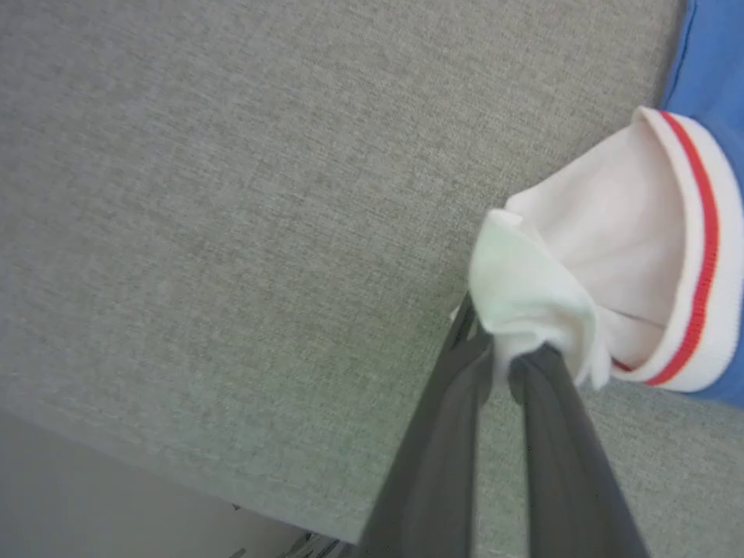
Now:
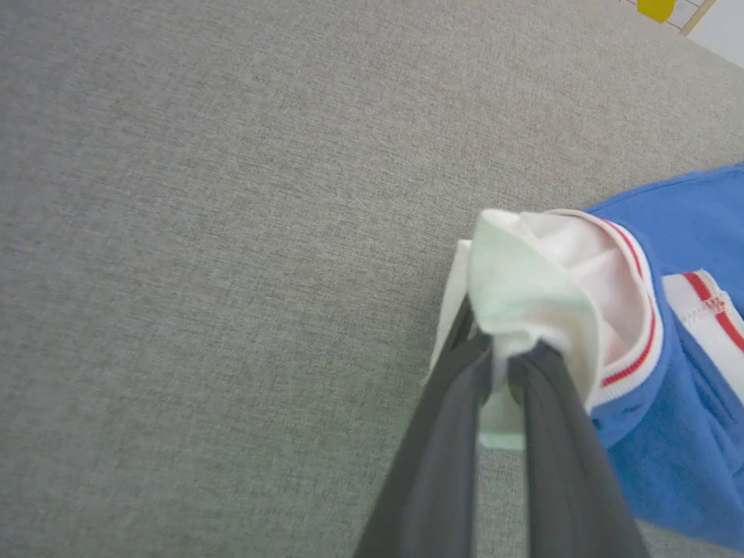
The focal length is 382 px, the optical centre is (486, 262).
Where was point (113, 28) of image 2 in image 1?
out of view
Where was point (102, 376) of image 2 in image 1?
[435, 157]
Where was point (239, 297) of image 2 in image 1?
[561, 106]
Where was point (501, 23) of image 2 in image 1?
out of view
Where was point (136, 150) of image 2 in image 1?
out of view
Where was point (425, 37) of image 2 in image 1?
out of view
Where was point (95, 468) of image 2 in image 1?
[426, 244]
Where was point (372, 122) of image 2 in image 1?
out of view
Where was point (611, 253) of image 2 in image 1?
moved
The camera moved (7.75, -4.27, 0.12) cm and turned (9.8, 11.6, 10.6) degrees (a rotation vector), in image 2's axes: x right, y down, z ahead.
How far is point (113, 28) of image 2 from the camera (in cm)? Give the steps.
Match in image 1: out of view, so can't triangulate
Depth ≈ 15.3 cm
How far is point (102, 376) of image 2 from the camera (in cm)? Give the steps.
Match in image 1: (435, 157)
Lens distortion: too large to triangulate
Depth ≈ 11.3 cm
